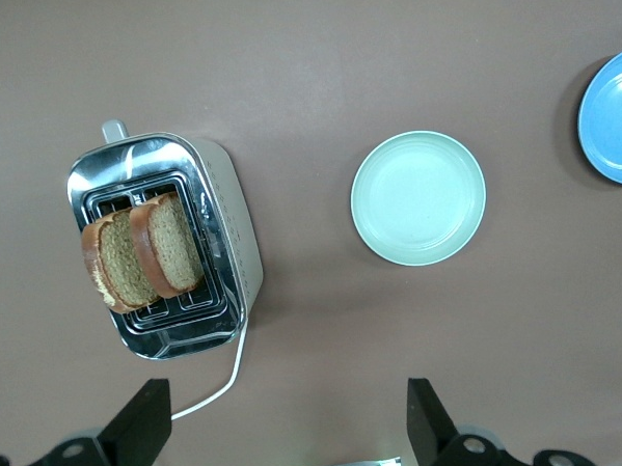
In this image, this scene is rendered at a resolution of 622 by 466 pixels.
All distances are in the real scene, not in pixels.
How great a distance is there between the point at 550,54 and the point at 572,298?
1.231 ft

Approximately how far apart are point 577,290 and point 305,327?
440 millimetres

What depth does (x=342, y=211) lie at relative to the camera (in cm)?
61.1

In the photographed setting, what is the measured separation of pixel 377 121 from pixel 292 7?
0.646 feet

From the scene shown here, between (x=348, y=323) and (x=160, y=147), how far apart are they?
39.1 cm

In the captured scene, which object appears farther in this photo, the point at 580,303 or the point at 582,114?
the point at 580,303

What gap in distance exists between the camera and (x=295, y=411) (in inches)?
26.58

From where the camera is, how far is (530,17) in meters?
0.558

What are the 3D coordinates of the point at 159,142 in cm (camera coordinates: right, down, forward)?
(-15.7, -9.3, 41.7)

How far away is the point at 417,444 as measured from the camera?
133 mm

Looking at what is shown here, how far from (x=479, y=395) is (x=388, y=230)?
328 mm

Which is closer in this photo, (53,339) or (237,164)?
(237,164)

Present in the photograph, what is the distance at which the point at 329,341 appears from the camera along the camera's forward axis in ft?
2.138

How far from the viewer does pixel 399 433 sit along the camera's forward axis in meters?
0.683

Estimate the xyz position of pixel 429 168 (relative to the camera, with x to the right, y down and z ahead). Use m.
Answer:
(0.175, -0.095, 0.592)

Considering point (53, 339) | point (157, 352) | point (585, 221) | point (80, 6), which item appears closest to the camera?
point (157, 352)

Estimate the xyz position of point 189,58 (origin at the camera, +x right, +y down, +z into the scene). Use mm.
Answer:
(-172, -247, 571)

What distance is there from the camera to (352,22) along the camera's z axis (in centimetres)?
56.1

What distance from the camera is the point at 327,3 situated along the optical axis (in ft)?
1.825

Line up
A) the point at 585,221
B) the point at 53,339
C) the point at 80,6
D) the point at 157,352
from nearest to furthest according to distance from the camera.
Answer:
the point at 157,352
the point at 80,6
the point at 585,221
the point at 53,339

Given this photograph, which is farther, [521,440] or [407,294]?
[521,440]

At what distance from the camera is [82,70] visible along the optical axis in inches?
22.62

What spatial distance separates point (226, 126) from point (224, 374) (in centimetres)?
39.6
